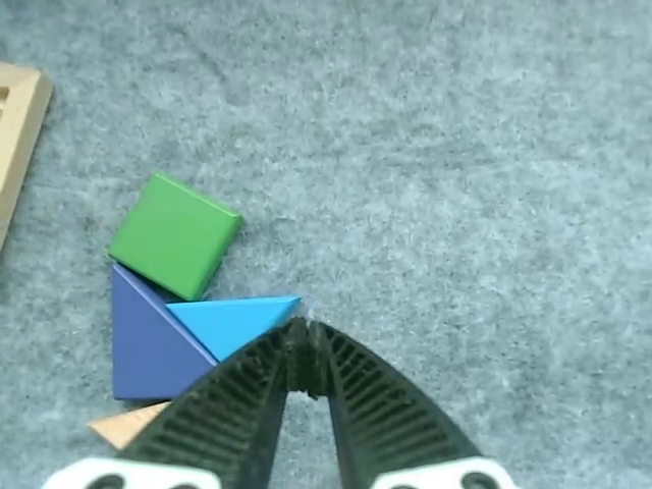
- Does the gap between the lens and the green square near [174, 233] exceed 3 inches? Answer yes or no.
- yes
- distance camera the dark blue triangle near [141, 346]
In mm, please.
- Somewhere near 157 millimeters.
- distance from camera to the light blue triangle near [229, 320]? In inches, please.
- Roughly 6.1 inches.
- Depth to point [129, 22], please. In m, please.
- Its depth is about 0.181 meters.
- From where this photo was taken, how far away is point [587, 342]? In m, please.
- It's roughly 0.160 meters from the lens.
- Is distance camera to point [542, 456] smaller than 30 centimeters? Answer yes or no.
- yes
